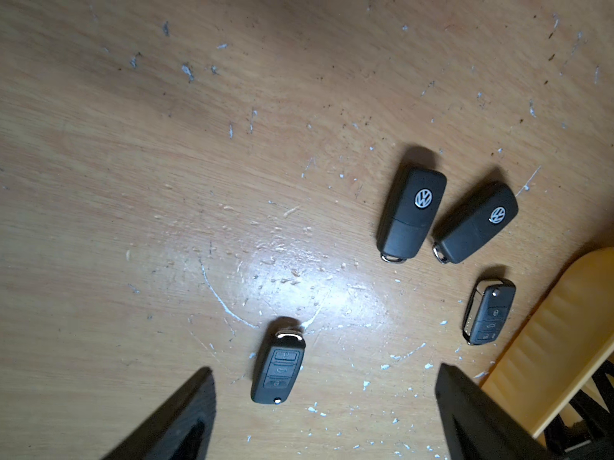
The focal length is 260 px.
the black key at (278, 370) L-R distance from jaws: Left: 1.4 in
forward TCP travel left to the black key at (278, 370): 3.0 in
